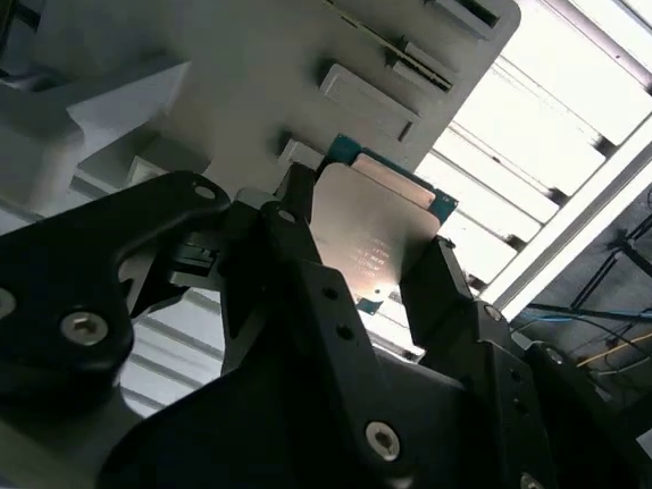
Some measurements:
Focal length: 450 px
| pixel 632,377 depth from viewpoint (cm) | 145.0 |
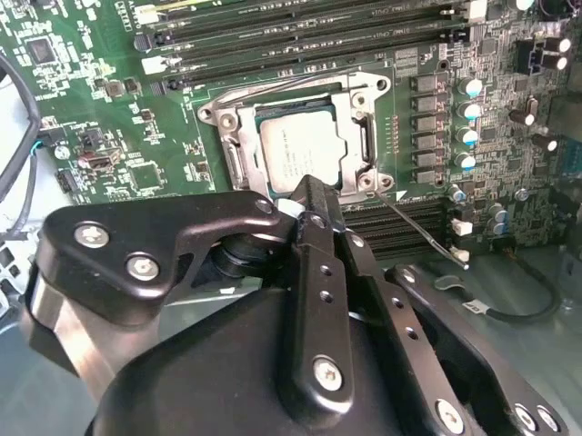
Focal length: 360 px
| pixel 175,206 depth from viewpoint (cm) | 9.1 |
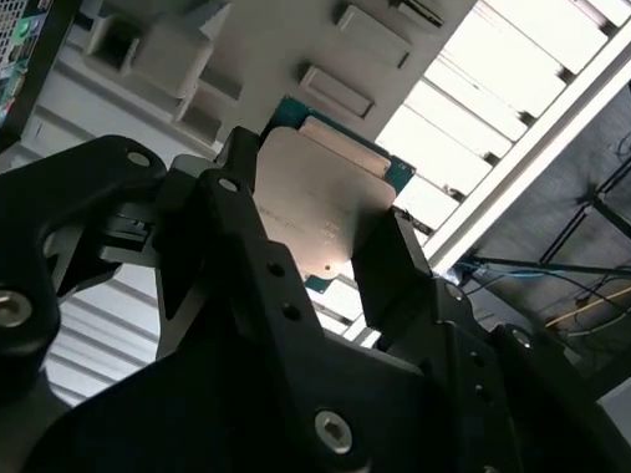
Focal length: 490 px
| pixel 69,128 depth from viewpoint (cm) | 36.8 |
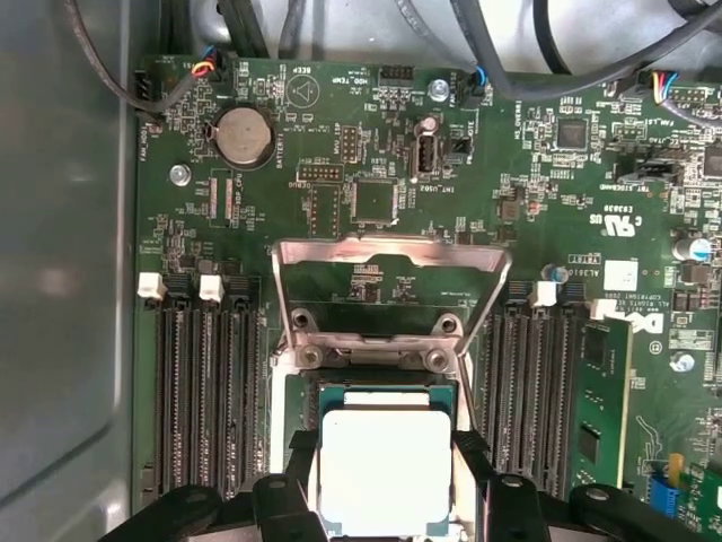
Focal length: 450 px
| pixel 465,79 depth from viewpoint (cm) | 16.7 |
